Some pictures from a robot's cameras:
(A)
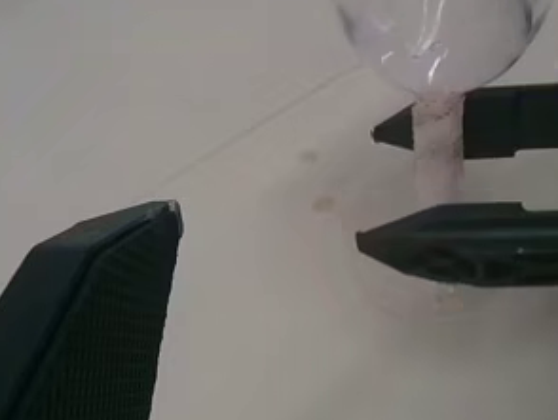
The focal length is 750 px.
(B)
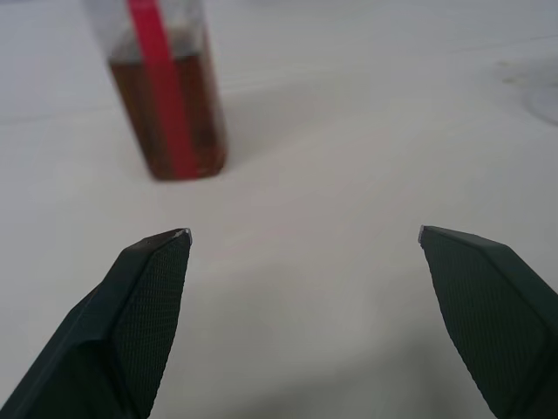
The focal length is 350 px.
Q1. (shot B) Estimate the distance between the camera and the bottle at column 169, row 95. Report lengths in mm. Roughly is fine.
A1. Approx. 174 millimeters.

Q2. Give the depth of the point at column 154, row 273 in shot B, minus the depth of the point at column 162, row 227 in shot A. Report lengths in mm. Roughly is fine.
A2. -24 millimeters.

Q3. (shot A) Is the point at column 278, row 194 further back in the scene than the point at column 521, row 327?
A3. Yep.

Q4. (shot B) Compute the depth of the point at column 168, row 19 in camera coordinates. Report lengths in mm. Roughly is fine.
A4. Approx. 154 millimeters.

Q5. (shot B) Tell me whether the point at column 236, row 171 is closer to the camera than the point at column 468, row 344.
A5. Nope.

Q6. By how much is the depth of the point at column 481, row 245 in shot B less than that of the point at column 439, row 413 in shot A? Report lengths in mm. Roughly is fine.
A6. 167 millimeters.

